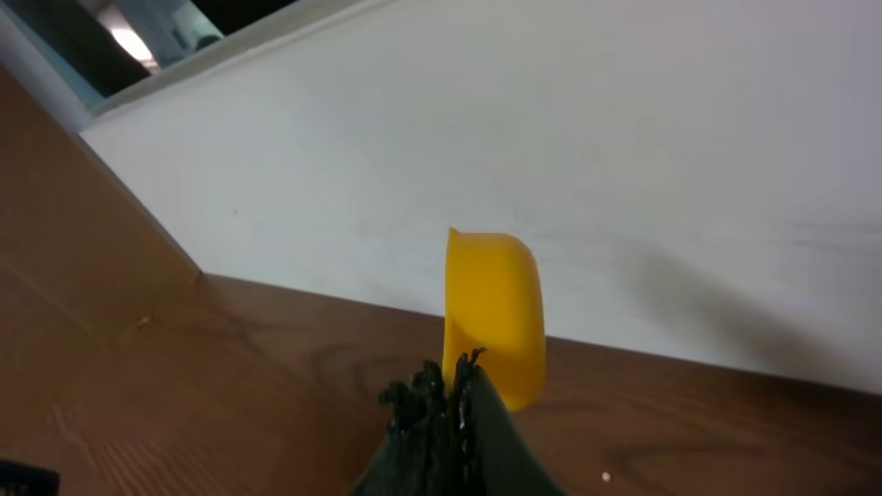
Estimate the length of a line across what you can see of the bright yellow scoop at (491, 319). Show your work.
Real size ≈ 2.5 cm
Edge pixels: (446, 318), (542, 322)
Apparent size = √((542 - 446)² + (322 - 318)²) = 96 px
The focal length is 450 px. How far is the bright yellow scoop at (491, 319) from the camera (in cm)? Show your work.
Distance from the camera = focal length · real size / apparent size = 450 · 2.5 / 96 = 11.7 cm
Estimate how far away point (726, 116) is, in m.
0.260
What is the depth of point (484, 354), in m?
0.111
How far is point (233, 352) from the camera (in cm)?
69.4
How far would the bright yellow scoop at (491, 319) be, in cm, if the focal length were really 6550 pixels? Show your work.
Distance from the camera = focal length · real size / apparent size = 6550 · 2.5 / 96 = 170.6 cm
